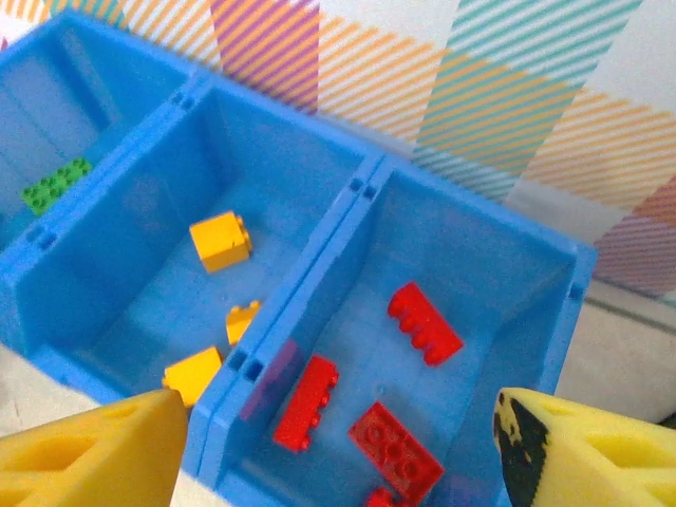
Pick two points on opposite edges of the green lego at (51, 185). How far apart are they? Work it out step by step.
Physical size ≈ 6.2 cm
Edge pixels: (29, 205), (82, 158)
Size in the image = sqrt((82 - 29)^2 + (205 - 158)^2) = 71 px
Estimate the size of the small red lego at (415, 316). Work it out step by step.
Physical size ≈ 6.3 cm
Edge pixels: (396, 292), (448, 357)
Size in the image = sqrt((448 - 396)^2 + (357 - 292)^2) = 83 px
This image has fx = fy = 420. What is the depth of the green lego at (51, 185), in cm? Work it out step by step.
Depth = focal length * physical size / size in the image = 420 * 6.2 / 71 = 36.7 cm
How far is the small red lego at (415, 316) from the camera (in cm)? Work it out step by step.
Depth = focal length * physical size / size in the image = 420 * 6.3 / 83 = 31.9 cm
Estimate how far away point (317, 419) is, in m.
0.293
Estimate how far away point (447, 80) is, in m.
0.286
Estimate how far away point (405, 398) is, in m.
0.323
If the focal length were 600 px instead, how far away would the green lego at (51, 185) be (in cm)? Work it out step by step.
Depth = focal length * physical size / size in the image = 600 * 6.2 / 71 = 52.4 cm
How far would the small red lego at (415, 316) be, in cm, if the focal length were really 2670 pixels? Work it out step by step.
Depth = focal length * physical size / size in the image = 2670 * 6.3 / 83 = 202.7 cm
